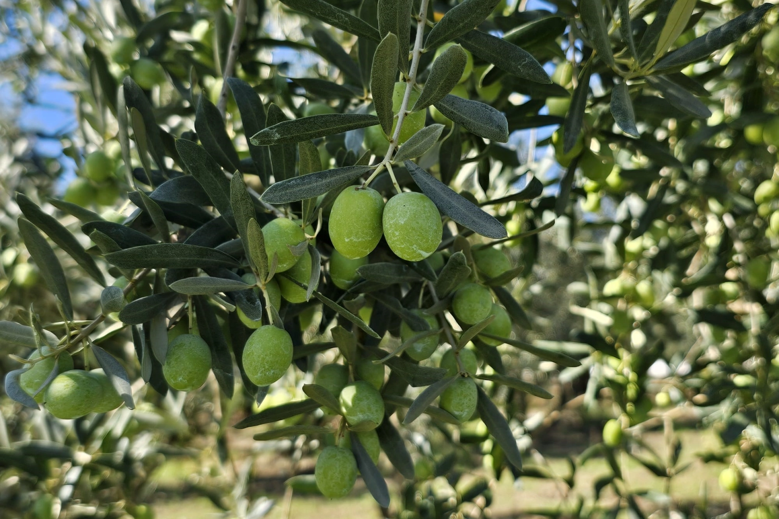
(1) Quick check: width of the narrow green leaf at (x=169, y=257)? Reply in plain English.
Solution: For the narrow green leaf at (x=169, y=257), the width is 0.010 metres.
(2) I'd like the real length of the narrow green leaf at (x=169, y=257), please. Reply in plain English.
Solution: In the real world, the longest dimension of the narrow green leaf at (x=169, y=257) is about 0.053 metres.
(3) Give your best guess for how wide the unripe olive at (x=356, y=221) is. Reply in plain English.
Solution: To grasp the unripe olive at (x=356, y=221), the gripper must open about 0.020 metres.
